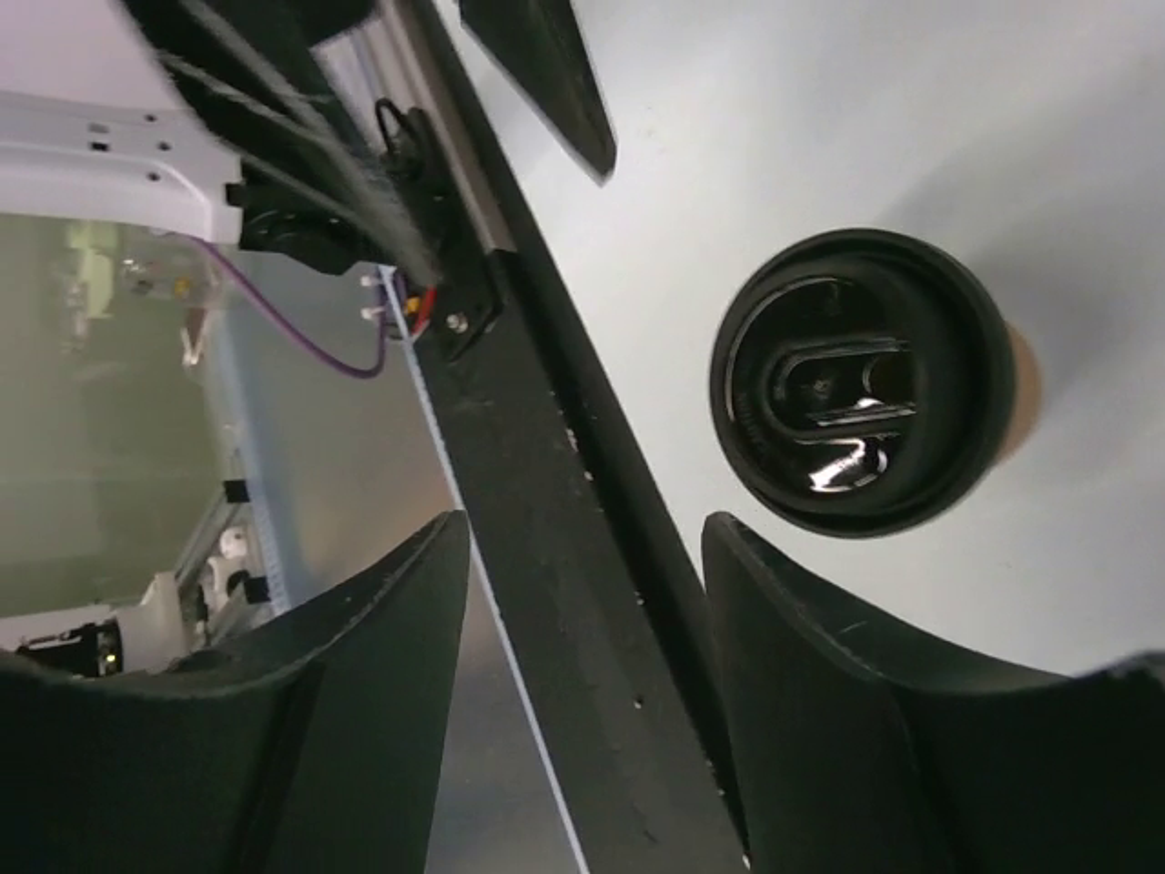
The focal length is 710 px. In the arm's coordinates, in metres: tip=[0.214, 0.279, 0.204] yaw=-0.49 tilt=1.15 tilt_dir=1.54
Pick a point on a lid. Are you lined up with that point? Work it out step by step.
Lid: pixel (860, 405)
Spot straight below the gripper: (792, 511)
Gap right in the picture: about 0.023 m
Gap up in the picture: about 0.029 m
Picture right, in the arm's axes = (cos(yaw), sin(yaw)) = (cos(-0.49), sin(-0.49)) = (0.882, -0.471)
Picture up, in the arm's axes = (-sin(yaw), cos(yaw)) = (0.471, 0.882)
Move = gap right * picture right + gap up * picture up = 0.023 * (0.882, -0.471) + 0.029 * (0.471, 0.882) = (0.034, 0.015) m
Target = tip + move = (0.214, 0.279) + (0.034, 0.015) = (0.248, 0.294) m
Length of the move = sqrt(0.034^2 + 0.015^2) = 0.037 m
Lined up (within 0.02 m)? 0.037 >= 0.02, so no
